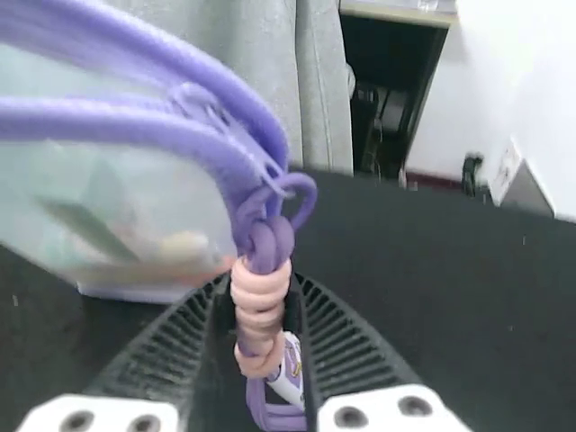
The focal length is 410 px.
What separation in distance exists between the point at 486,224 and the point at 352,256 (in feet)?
0.391

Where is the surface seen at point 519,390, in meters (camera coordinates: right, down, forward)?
(0.130, 0.098, 0.224)

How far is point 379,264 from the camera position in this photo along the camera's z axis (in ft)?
0.947

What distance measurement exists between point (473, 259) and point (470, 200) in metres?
0.071

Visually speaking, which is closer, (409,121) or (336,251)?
(336,251)

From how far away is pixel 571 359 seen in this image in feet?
0.785

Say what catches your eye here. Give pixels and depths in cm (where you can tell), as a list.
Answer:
- grey curtain (271, 63): 49.0 cm
- slider (271, 184)
- white wall (503, 81): 129.5 cm

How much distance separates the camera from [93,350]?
22.6 centimetres

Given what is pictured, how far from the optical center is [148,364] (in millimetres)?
87

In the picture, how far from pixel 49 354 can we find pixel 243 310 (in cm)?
16.4

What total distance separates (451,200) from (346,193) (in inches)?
3.51

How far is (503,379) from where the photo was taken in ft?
0.750

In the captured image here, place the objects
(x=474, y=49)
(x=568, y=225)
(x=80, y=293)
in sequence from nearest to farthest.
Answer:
(x=80, y=293) < (x=568, y=225) < (x=474, y=49)

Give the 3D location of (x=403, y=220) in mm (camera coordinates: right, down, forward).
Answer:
(96, 8, 325)

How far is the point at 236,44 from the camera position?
0.482 meters

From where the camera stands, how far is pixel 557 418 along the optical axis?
0.698 ft

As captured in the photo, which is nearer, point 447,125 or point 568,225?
point 568,225

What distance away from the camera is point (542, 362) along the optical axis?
0.779 ft
